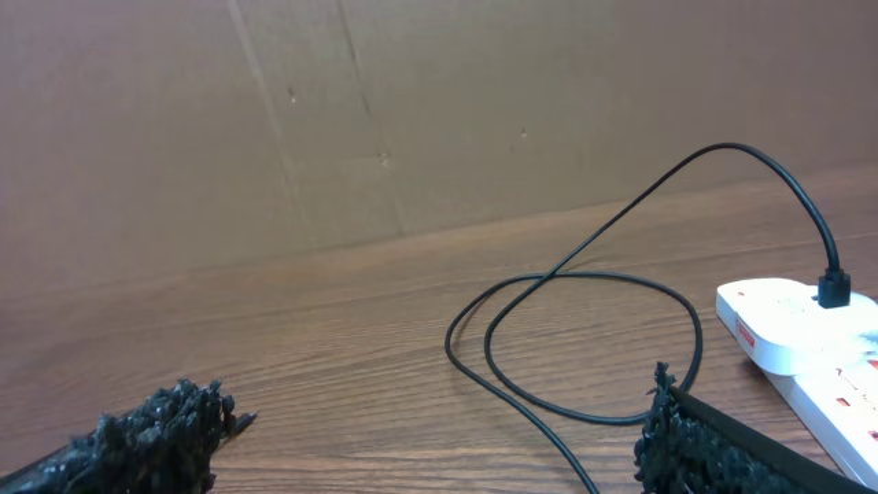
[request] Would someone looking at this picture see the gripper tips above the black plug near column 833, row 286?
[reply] no
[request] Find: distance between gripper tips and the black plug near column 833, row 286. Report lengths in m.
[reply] 0.281 m
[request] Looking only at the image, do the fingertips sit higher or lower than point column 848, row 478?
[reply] higher
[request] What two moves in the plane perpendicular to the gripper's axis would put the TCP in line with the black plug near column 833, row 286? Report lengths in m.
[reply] right by 0.229 m; down by 0.056 m
